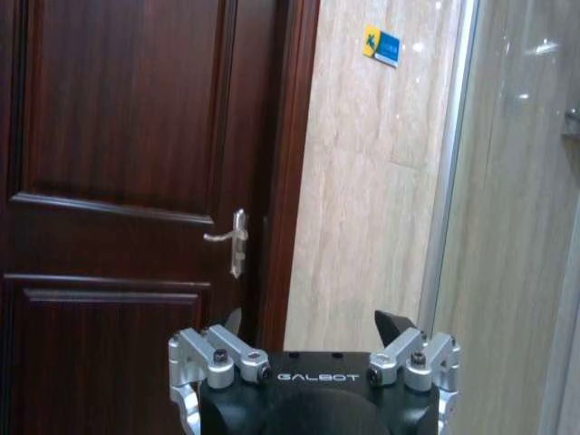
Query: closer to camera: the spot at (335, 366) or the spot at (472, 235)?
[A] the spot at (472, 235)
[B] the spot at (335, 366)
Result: [B]
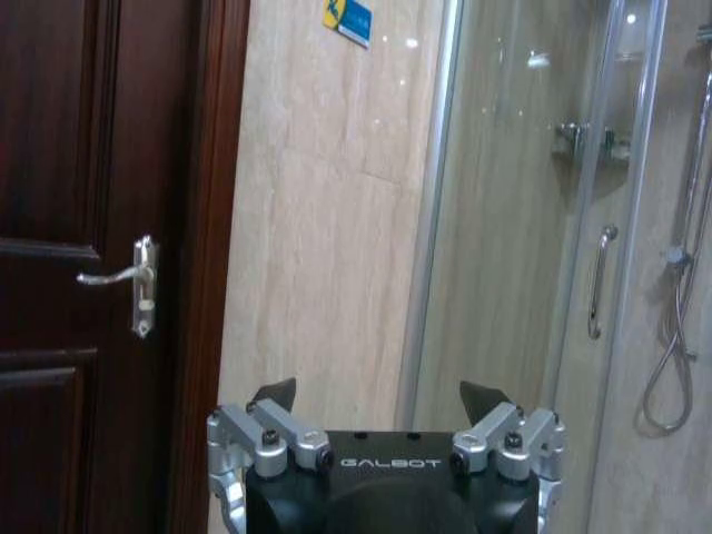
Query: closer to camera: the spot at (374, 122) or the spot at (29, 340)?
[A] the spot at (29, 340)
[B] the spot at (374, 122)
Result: [A]
